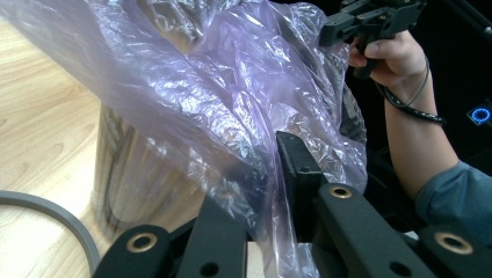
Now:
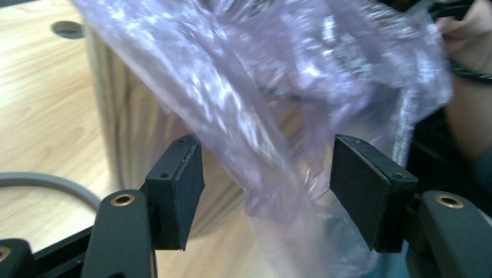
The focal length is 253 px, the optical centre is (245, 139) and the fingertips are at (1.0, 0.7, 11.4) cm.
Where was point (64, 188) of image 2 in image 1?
[41, 208]
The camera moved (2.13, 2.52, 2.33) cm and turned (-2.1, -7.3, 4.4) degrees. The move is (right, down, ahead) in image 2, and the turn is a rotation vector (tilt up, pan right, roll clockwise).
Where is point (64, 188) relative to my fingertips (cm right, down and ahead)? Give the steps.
In image 1: (41, 208)
Lens distortion: small
Without the rotation = (41, 208) rotated by (2.1, 7.3, -4.4) degrees = (96, 206)
Disparity in x = 96 - 64 = 32 px
Pixels from centre = 96 - 245 = -149 px
Depth = (focal length * move right - pixels from centre * move ahead) / disparity = (253 * 2.13 - (-149) * 2.33) / 32 = (538.89 - (-347.17)) / 32 = 886.06 / 32 = 27.7 cm
Right of the camera ≈ -20.1 cm
Down from the camera ≈ 5.5 cm
From the fingertips = (right, down, depth) - fingertips = (-20.1, 5.5, 27.7) - (1.0, 0.7, 11.4) = (-21.1, 4.8, 16.3) cm
Is that point where the fingertips would close? no
